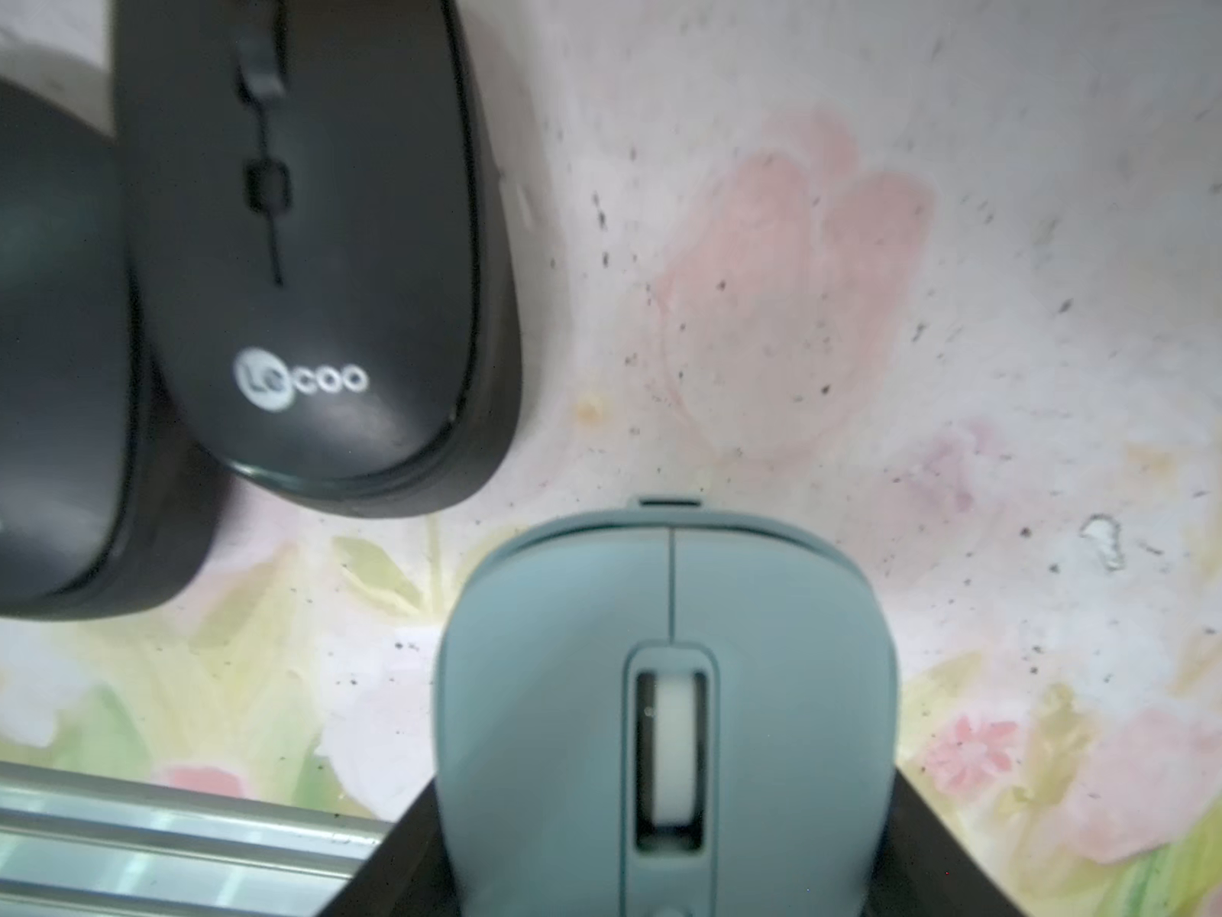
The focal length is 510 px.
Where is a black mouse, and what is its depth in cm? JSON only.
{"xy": [75, 485], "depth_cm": 9.2}
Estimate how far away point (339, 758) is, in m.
0.148
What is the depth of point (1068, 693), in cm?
14.8
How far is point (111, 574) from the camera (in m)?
0.099
